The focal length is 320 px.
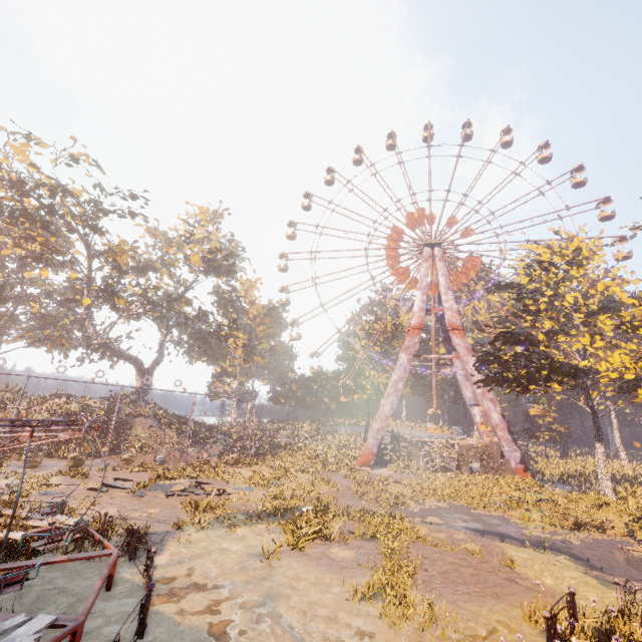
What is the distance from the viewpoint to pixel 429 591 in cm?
945

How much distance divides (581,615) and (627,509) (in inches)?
639

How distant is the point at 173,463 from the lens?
3023 centimetres

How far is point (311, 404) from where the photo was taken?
56.6m

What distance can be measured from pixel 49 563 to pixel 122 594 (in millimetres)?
1920

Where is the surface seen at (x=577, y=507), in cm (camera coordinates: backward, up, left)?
(-1984, -1150, -1584)

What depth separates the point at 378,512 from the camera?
16188mm

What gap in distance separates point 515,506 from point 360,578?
16733 mm

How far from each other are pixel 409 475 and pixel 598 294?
45.3 meters

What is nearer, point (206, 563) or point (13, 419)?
point (13, 419)

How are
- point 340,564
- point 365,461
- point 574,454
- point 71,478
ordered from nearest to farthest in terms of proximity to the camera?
point 340,564, point 71,478, point 365,461, point 574,454

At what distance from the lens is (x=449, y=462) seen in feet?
106

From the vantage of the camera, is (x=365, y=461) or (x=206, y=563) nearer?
(x=206, y=563)

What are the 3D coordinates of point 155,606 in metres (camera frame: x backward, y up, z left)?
(-7.82, -6.95, 4.02)

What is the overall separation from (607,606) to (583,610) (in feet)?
2.41

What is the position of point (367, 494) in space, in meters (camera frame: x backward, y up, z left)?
(-21.80, -11.75, -3.17)

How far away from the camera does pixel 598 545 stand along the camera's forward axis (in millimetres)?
16234

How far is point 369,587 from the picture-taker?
9.10 metres

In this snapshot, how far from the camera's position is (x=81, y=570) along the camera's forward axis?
9.01 m

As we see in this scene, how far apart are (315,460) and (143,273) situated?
111 feet

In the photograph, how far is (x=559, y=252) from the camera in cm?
2292

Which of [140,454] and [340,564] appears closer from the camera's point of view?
[340,564]

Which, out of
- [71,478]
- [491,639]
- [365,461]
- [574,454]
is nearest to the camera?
[491,639]
